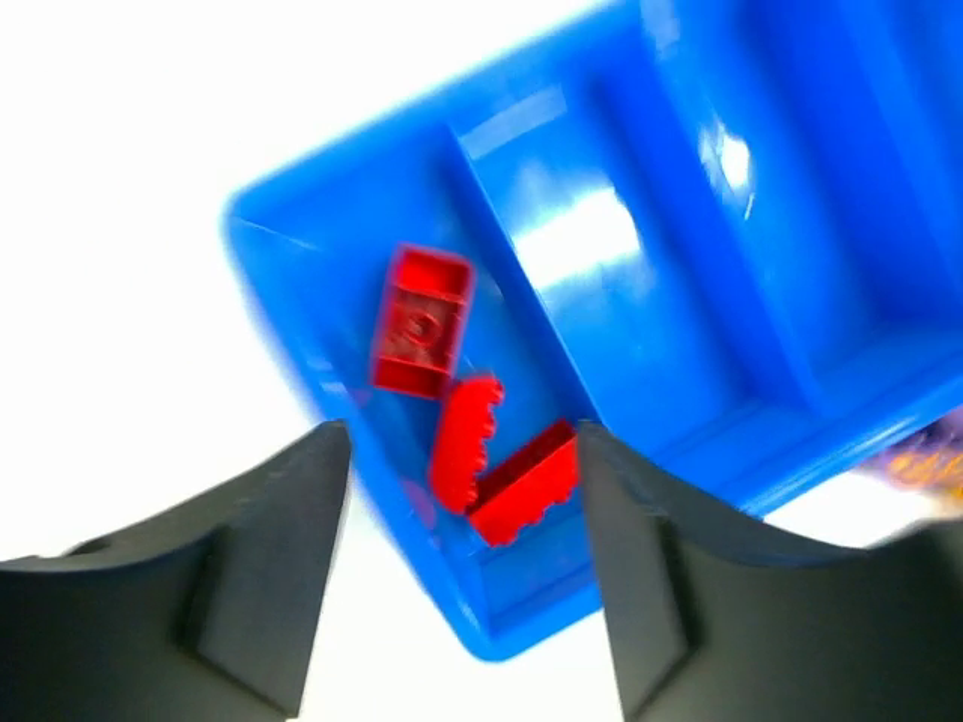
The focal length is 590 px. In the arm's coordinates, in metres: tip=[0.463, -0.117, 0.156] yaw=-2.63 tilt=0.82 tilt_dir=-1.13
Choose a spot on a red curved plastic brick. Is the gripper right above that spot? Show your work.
Red curved plastic brick: pixel (467, 424)
Where the gripper would land: (452, 390)
Error right in the image ~ 0.006 m
Error up in the image ~ -0.015 m
Image right, in the arm's axes = (cos(yaw), sin(yaw)) = (cos(-2.63), sin(-2.63)) = (-0.872, -0.490)
Image up, in the arm's axes = (-sin(yaw), cos(yaw)) = (0.490, -0.872)
Move = error right * image right + error up * image up = 0.006 * (-0.872, -0.490) + (-0.015) * (0.490, -0.872) = (-0.013, 0.010) m
Target = tip + move = (0.463, -0.117) + (-0.013, 0.010) = (0.450, -0.107) m
Distance to move = sqrt((-0.013)**2 + 0.010**2) = 0.016 m
Lined up (within 0.02 m)? 0.016 < 0.02, so yes
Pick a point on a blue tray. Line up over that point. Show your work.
Blue tray: pixel (700, 199)
Where the gripper would land: (452, 390)
Error right in the image ~ 0.108 m
Error up in the image ~ 0.083 m
Image right, in the arm's axes = (cos(yaw), sin(yaw)) = (cos(-2.63), sin(-2.63)) = (-0.872, -0.490)
Image up, in the arm's axes = (-sin(yaw), cos(yaw)) = (0.490, -0.872)
Move = error right * image right + error up * image up = 0.108 * (-0.872, -0.490) + 0.083 * (0.490, -0.872) = (-0.054, -0.125) m
Target = tip + move = (0.463, -0.117) + (-0.054, -0.125) = (0.409, -0.242) m
Distance to move = sqrt((-0.054)**2 + (-0.125)**2) = 0.136 m
Lined up to begin with (within 0.02 m)? 0.136 >= 0.02, so no
